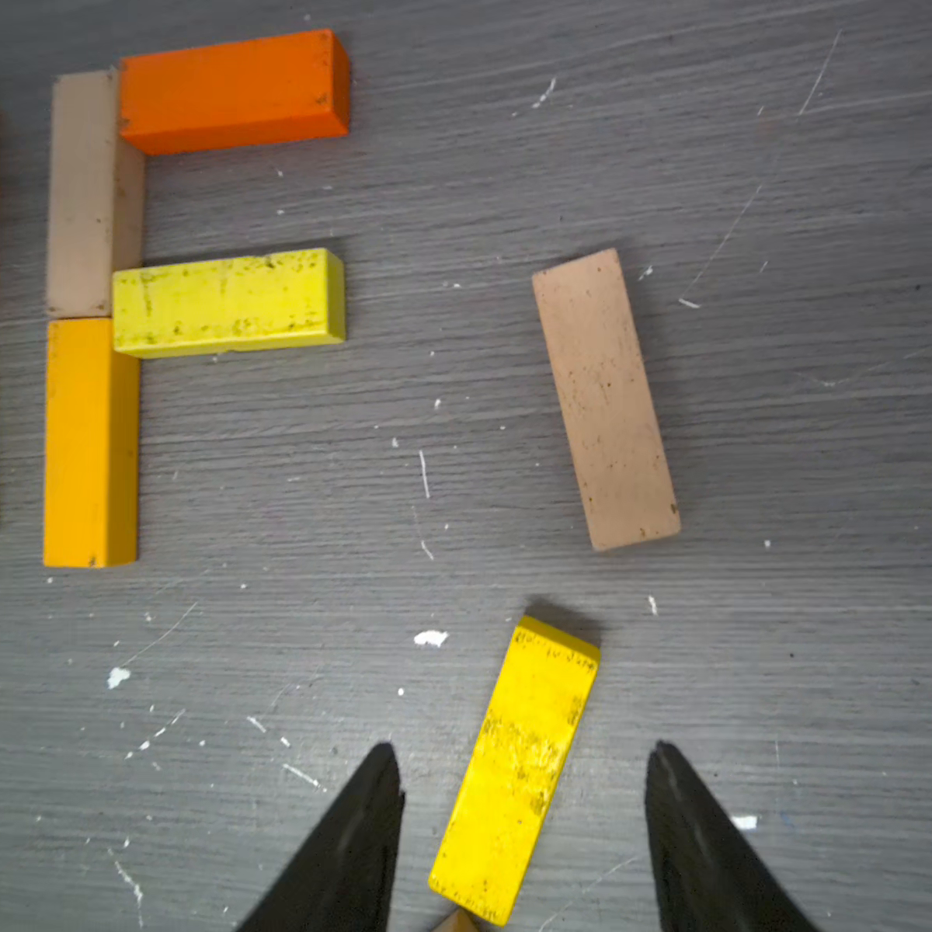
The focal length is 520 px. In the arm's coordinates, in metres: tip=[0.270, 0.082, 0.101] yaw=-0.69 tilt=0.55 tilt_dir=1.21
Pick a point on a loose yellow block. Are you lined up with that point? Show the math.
Loose yellow block: pixel (546, 686)
Going straight down, the gripper lands at: (585, 647)
Error right in the picture: about -0.013 m
Error up in the picture: about -0.013 m
Picture right, in the arm's axes = (cos(yaw), sin(yaw)) = (cos(-0.69), sin(-0.69)) = (0.771, -0.637)
Picture up, in the arm's axes = (-sin(yaw), cos(yaw)) = (0.637, 0.771)
Move = error right * picture right + error up * picture up = -0.013 * (0.771, -0.637) + (-0.013) * (0.637, 0.771) = (-0.018, -0.002) m
Target = tip + move = (0.270, 0.082) + (-0.018, -0.002) = (0.252, 0.080) m
Distance to move = sqrt((-0.018)^2 + (-0.002)^2) = 0.018 m
Lined up (within 0.02 m)? 0.018 < 0.02, so yes
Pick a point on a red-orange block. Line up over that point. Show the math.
Red-orange block: pixel (234, 89)
Going straight down, the gripper lands at: (585, 647)
Error right in the picture: about -0.133 m
Error up in the picture: about 0.190 m
Picture right, in the arm's axes = (cos(yaw), sin(yaw)) = (cos(-0.69), sin(-0.69)) = (0.771, -0.637)
Picture up, in the arm's axes = (-sin(yaw), cos(yaw)) = (0.637, 0.771)
Move = error right * picture right + error up * picture up = -0.133 * (0.771, -0.637) + 0.190 * (0.637, 0.771) = (0.018, 0.231) m
Target = tip + move = (0.270, 0.082) + (0.018, 0.231) = (0.288, 0.313) m
Distance to move = sqrt(0.018^2 + 0.231^2) = 0.232 m
Lined up already (within 0.02 m)? 0.232 >= 0.02, so no
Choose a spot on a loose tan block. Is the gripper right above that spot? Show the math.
Loose tan block: pixel (605, 401)
Going straight down, the gripper lands at: (585, 647)
Error right in the picture: about 0.007 m
Error up in the picture: about 0.076 m
Picture right, in the arm's axes = (cos(yaw), sin(yaw)) = (cos(-0.69), sin(-0.69)) = (0.771, -0.637)
Picture up, in the arm's axes = (-sin(yaw), cos(yaw)) = (0.637, 0.771)
Move = error right * picture right + error up * picture up = 0.007 * (0.771, -0.637) + 0.076 * (0.637, 0.771) = (0.054, 0.054) m
Target = tip + move = (0.270, 0.082) + (0.054, 0.054) = (0.324, 0.136) m
Distance to move = sqrt(0.054^2 + 0.054^2) = 0.076 m
Lined up (within 0.02 m)? 0.076 >= 0.02, so no
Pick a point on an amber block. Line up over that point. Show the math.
Amber block: pixel (89, 445)
Going straight down, the gripper lands at: (585, 647)
Error right in the picture: about -0.196 m
Error up in the picture: about 0.064 m
Picture right, in the arm's axes = (cos(yaw), sin(yaw)) = (cos(-0.69), sin(-0.69)) = (0.771, -0.637)
Picture up, in the arm's axes = (-sin(yaw), cos(yaw)) = (0.637, 0.771)
Move = error right * picture right + error up * picture up = -0.196 * (0.771, -0.637) + 0.064 * (0.637, 0.771) = (-0.110, 0.174) m
Target = tip + move = (0.270, 0.082) + (-0.110, 0.174) = (0.160, 0.256) m
Distance to move = sqrt((-0.110)^2 + 0.174^2) = 0.206 m
Lined up already (within 0.02 m)? 0.206 >= 0.02, so no
